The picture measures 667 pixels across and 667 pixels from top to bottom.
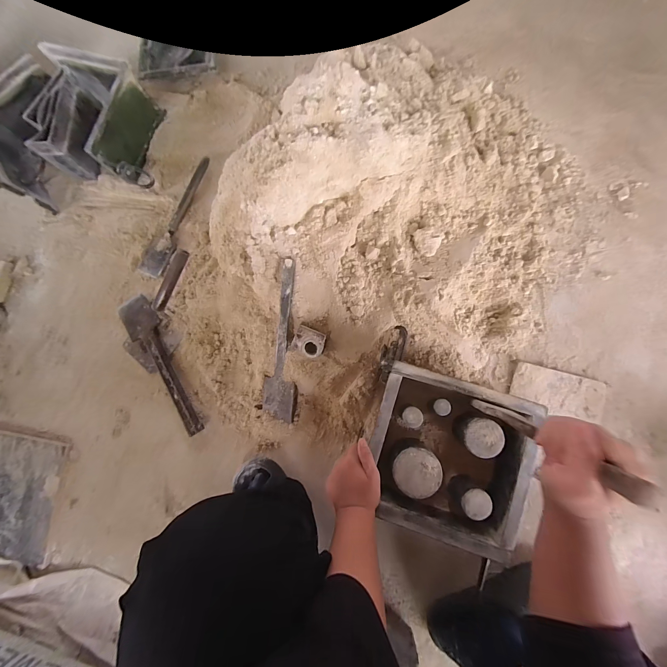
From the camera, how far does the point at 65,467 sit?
0.602 meters

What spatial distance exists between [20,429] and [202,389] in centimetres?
42.7

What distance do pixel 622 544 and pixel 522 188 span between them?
69.1cm

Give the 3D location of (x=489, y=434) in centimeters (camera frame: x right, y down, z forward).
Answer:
(23.9, 15.5, 43.8)

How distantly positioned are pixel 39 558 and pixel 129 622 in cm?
62.7

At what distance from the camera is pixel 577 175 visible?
0.602 metres

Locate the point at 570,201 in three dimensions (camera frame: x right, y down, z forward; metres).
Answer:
(0.496, -0.276, 0.595)

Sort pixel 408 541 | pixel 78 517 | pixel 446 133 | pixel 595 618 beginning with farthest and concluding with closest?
pixel 78 517
pixel 408 541
pixel 446 133
pixel 595 618

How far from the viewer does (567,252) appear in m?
0.582

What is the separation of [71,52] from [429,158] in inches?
31.07

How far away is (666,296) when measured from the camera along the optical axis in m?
0.544

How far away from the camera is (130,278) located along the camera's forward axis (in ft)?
2.157

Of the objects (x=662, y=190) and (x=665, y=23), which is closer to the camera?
(x=662, y=190)

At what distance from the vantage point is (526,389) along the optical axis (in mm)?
553

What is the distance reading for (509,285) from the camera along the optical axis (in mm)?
571

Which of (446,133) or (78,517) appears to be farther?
(78,517)

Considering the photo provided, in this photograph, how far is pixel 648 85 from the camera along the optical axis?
61.8cm

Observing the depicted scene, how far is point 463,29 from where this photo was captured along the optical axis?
2.271ft

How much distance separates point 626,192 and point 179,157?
968mm

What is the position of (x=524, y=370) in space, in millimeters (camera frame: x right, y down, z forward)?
(372, 72, 556)

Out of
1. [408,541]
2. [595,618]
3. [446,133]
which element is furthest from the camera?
[408,541]

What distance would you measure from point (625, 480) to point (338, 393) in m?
0.400

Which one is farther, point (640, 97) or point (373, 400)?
point (640, 97)
